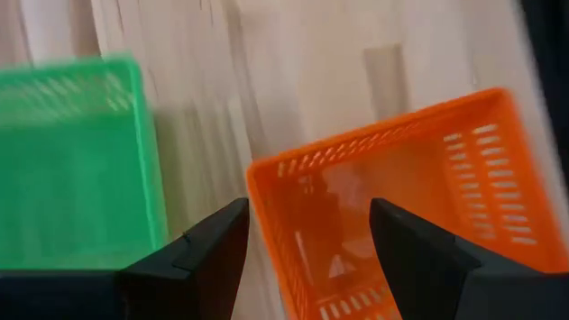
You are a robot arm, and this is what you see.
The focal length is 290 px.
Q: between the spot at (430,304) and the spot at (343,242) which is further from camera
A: The spot at (343,242) is more distant.
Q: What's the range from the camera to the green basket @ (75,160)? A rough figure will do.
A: Close to 21 centimetres.
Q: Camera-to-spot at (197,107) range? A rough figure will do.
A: I'd say 22 centimetres.
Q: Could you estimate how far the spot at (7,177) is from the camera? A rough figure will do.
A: The camera is 20 centimetres from the spot at (7,177).
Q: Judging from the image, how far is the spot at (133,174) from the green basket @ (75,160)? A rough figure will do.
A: roughly 4 centimetres
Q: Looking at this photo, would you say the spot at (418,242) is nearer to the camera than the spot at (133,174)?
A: Yep.
